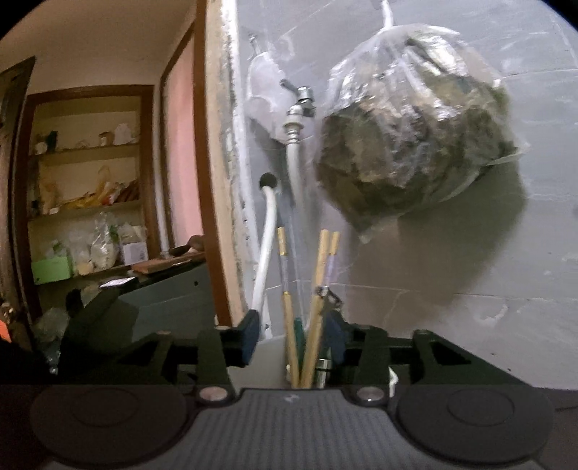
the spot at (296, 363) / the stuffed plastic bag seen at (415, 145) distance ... 0.228 meters.
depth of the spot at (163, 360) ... 0.064 meters.
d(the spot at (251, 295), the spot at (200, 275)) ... 0.420 meters.
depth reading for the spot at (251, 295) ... 0.560 meters.
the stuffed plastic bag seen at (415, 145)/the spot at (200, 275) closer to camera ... The stuffed plastic bag seen at (415, 145).
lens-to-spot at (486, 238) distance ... 0.298 meters.
